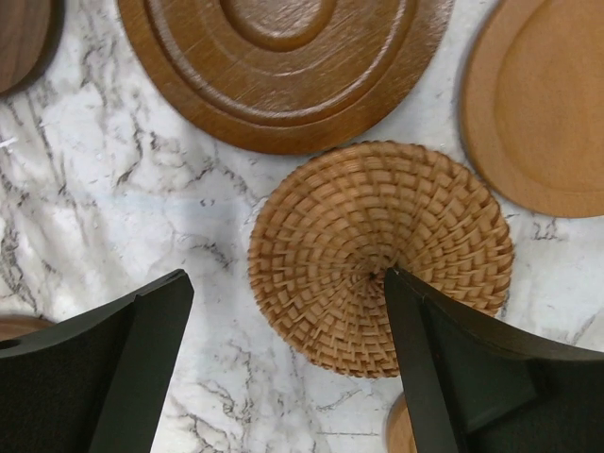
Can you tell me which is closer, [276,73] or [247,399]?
[276,73]

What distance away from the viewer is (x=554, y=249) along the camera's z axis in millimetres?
147

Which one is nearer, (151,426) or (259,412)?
(151,426)

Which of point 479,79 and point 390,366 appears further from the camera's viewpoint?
point 390,366

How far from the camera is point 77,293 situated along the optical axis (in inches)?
6.99

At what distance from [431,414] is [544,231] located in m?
0.090

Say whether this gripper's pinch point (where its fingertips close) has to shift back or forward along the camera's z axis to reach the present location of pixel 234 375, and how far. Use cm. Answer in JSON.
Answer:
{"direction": "forward", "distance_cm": 3.7}

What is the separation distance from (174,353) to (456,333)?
0.094m

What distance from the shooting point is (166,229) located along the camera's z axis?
0.161 m

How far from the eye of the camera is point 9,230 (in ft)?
0.554

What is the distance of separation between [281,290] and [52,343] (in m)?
0.088

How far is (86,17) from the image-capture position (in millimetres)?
134

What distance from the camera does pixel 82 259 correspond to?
17.1 cm

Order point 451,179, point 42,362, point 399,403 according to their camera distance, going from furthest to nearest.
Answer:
point 399,403 > point 451,179 > point 42,362

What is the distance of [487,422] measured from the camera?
0.229 feet

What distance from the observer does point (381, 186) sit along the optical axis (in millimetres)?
135

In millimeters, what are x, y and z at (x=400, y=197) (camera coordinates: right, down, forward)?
(35, -12, 136)

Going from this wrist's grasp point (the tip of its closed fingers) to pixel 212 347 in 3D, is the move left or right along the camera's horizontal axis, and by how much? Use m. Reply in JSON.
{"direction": "left", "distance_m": 0.038}

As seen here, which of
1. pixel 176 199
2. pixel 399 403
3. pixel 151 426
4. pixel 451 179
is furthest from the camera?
pixel 399 403

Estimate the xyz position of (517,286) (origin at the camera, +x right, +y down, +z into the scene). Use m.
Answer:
(0.089, 0.023, 0.154)

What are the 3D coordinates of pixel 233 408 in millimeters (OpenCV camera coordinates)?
(-38, 93, 194)

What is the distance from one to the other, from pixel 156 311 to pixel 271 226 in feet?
0.169

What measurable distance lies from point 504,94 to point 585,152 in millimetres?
36

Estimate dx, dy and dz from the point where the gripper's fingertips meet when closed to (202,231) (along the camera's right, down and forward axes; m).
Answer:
(-0.037, -0.018, 0.011)

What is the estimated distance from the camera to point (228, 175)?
150 mm

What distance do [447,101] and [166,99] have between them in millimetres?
101

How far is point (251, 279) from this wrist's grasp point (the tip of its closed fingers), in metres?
0.015
